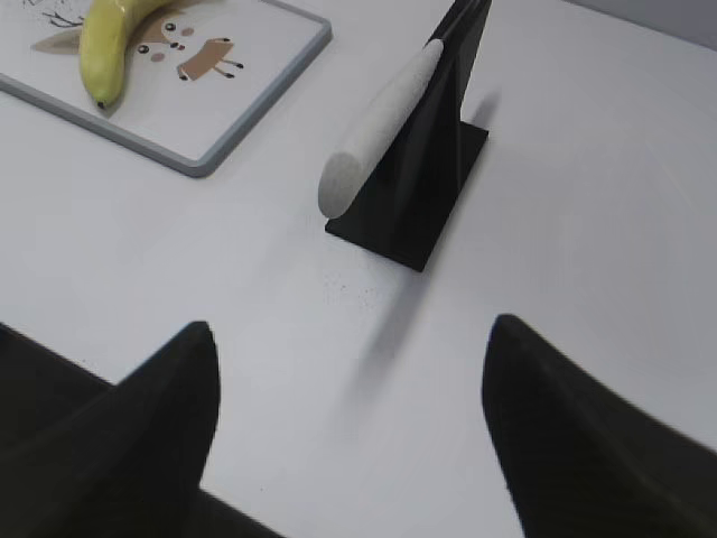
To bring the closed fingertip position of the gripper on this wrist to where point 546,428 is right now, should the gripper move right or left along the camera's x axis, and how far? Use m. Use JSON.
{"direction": "right", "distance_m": 0.032}

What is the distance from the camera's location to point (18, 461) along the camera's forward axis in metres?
0.07

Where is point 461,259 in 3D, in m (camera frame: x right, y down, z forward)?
(0.074, 0.008, 0.405)

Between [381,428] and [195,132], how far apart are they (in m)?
0.27

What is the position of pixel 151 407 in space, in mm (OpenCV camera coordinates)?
(-32, 25, 86)

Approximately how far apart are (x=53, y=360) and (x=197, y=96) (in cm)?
23.9

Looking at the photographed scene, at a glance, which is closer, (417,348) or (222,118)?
(417,348)

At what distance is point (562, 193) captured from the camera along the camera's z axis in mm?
451

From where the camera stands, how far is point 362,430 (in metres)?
0.33

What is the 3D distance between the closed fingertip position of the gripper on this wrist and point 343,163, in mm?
141

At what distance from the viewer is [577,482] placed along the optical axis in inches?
3.15

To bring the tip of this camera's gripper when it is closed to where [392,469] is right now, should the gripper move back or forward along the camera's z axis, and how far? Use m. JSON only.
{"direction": "forward", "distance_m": 0.198}

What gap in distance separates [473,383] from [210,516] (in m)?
0.17

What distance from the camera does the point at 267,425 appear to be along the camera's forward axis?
32.6 cm

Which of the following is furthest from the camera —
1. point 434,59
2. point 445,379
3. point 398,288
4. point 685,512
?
point 398,288

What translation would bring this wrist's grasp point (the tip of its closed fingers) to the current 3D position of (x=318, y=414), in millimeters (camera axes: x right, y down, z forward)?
(-24, 75, 212)

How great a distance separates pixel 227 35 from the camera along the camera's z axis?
51.3cm

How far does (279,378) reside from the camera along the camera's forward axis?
34.3 cm

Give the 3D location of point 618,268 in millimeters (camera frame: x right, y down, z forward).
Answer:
(193, 15, 413)

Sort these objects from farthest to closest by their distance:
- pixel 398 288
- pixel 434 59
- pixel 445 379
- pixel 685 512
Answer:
pixel 398 288, pixel 445 379, pixel 434 59, pixel 685 512

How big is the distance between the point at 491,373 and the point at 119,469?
0.08 metres

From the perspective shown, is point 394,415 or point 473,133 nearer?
point 394,415

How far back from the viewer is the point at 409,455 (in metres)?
0.32

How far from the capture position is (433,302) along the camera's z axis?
1.255 ft

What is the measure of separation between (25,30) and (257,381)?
39.8 cm

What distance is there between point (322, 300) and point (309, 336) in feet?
0.09

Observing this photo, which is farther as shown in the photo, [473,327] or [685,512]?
[473,327]
